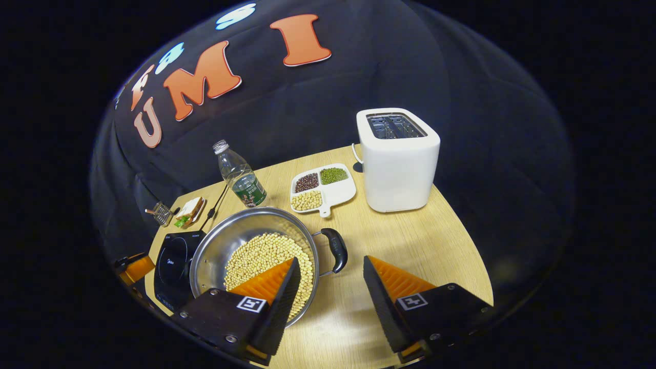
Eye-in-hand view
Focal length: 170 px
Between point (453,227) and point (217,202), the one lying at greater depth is point (217,202).
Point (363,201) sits 32.3 centimetres from the camera.
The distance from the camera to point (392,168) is 21.4 centimetres.
